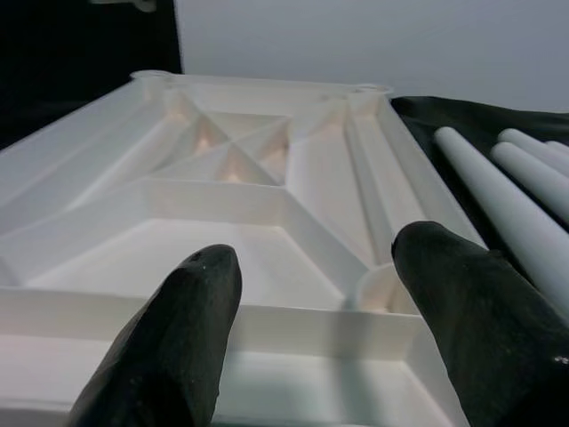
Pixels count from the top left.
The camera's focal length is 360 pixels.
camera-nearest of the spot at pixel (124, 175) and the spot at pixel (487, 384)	the spot at pixel (487, 384)
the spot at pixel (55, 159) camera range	0.217 m
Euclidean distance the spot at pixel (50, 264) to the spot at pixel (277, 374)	0.124 m
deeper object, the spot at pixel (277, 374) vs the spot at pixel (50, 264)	the spot at pixel (50, 264)
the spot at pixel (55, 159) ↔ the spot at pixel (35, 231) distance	0.066 m
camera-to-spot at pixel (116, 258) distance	0.192 m
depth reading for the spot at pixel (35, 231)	0.170 m
